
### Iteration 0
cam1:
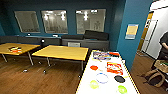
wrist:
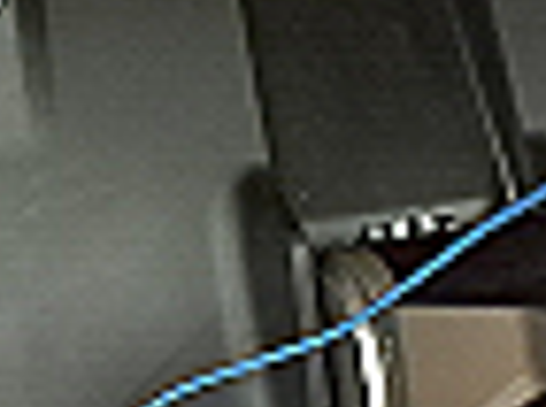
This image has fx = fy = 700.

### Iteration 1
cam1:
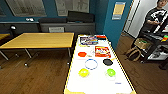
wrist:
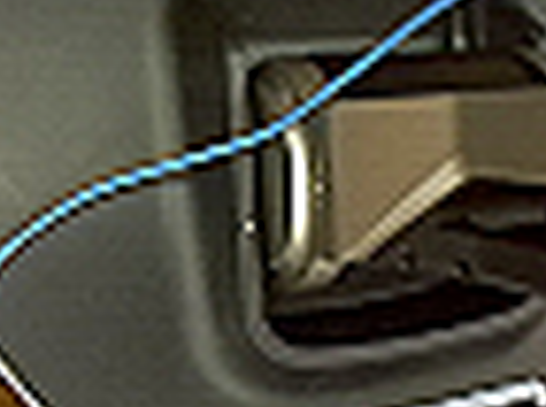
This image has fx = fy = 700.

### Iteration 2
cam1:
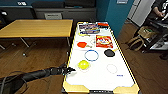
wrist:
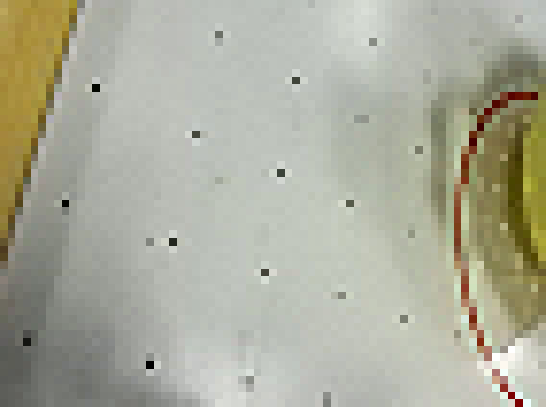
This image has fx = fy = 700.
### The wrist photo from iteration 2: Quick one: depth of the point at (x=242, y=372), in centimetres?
Roughly 15.9 cm

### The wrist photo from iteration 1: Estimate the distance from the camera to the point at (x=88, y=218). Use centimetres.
Roughly 39.3 cm

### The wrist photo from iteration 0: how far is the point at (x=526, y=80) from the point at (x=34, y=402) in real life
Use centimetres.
Roughly 39.1 cm

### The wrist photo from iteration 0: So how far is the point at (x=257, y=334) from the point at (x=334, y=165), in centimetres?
Roughly 13.2 cm

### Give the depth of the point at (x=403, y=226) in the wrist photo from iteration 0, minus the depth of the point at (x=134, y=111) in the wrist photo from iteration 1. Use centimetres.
8.3 cm

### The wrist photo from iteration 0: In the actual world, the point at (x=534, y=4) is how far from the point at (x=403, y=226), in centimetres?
Roughly 20.7 cm

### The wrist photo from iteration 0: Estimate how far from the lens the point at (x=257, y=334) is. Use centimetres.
Roughly 41.2 cm

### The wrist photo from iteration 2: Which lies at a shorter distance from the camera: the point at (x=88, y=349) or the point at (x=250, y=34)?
The point at (x=88, y=349)

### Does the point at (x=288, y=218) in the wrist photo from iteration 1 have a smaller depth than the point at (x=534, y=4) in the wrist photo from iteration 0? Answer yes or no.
Yes

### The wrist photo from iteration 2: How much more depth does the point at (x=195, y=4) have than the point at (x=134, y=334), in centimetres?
Roughly 2.3 cm

